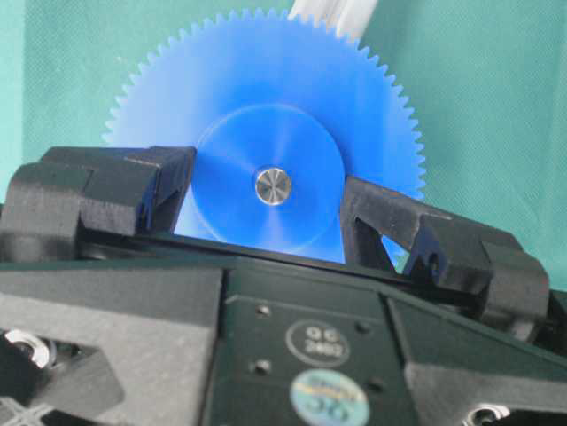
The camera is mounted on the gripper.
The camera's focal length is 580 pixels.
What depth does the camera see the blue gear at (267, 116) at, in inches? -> 7.0 in.
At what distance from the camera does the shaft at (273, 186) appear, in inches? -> 7.1 in.
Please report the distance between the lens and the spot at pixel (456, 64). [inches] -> 10.3 in.
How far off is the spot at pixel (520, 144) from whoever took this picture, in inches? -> 10.6 in.
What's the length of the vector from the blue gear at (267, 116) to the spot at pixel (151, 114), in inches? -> 1.4 in.
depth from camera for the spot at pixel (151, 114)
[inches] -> 7.1 in.
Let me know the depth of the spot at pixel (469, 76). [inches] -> 10.4 in.
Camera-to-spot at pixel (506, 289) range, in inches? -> 4.8 in.
